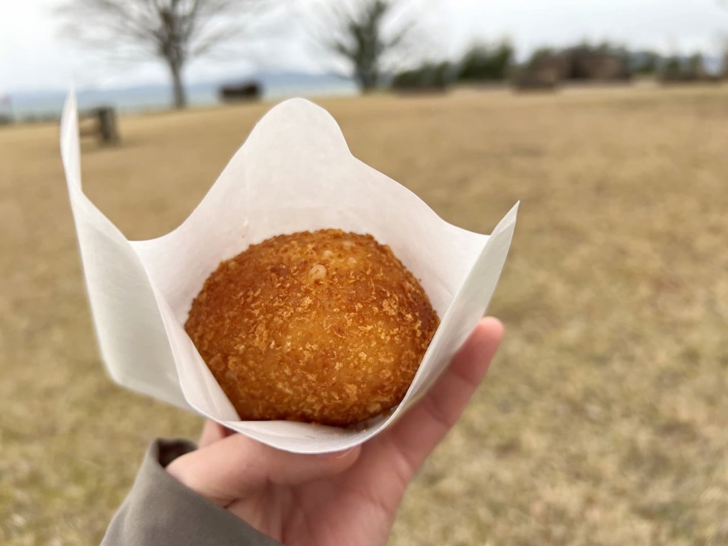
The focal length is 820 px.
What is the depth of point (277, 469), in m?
0.263
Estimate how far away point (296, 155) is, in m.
0.291
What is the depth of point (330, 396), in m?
0.262
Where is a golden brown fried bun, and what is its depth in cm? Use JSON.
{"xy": [313, 327], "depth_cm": 26.2}
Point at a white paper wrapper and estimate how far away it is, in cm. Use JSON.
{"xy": [250, 214], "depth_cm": 29.7}
